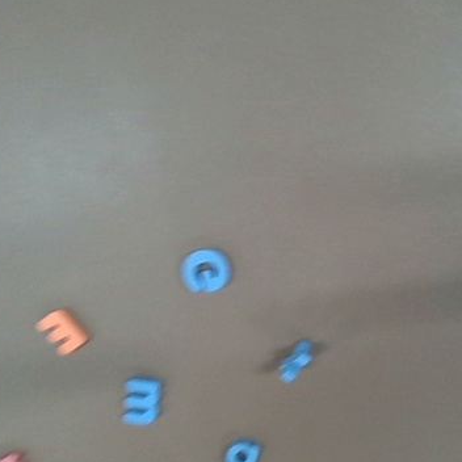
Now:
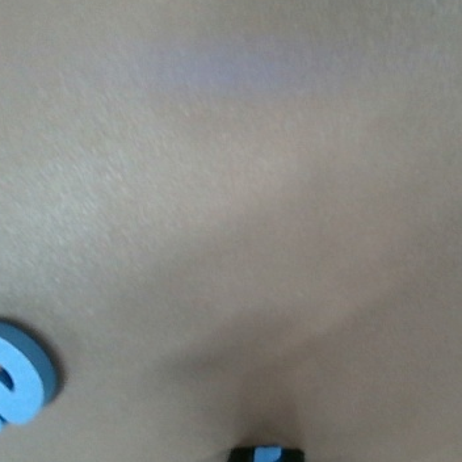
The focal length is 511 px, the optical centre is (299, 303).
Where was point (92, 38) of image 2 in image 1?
[303, 179]
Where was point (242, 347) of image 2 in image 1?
[299, 294]
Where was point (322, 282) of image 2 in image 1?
[336, 283]
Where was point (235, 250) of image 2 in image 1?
[314, 260]
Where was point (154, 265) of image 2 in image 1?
[284, 254]
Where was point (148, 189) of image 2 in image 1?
[296, 229]
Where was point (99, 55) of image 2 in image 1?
[302, 185]
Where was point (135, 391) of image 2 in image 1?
[252, 296]
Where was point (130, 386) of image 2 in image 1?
[251, 293]
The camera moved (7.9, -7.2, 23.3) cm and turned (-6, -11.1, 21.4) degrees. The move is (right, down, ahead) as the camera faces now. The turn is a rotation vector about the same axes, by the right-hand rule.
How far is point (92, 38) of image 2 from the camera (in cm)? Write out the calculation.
Same point in image 1: (303, 179)
Lens distortion: small
Without the rotation = (303, 179) rotated by (6, 11.1, -21.4) degrees = (345, 109)
Parallax in x = 345 − 92 = 253 px
Pixels from centre = 345 − 299 = 46 px
Depth = (focal length × move right − pixels from centre × move ahead) ÷ parallax = (511 × 7.9 − 46 × 23.3) ÷ 253 = (4036.9 − 1071.8) ÷ 253 = 2965.1 ÷ 253 = 11.7 cm
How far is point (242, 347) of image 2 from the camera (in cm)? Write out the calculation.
Same point in image 1: (299, 294)
Lens distortion: small
Without the rotation = (299, 294) rotated by (6, 11.1, -21.4) degrees = (384, 223)
Parallax in x = 384 − 242 = 142 px
Pixels from centre = 384 − 299 = 85 px
Depth = (focal length × move right − pixels from centre × move ahead) ÷ parallax = (511 × 7.9 − 85 × 23.3) ÷ 142 = (4036.9 − 1980.5) ÷ 142 = 2056.4 ÷ 142 = 14.5 cm
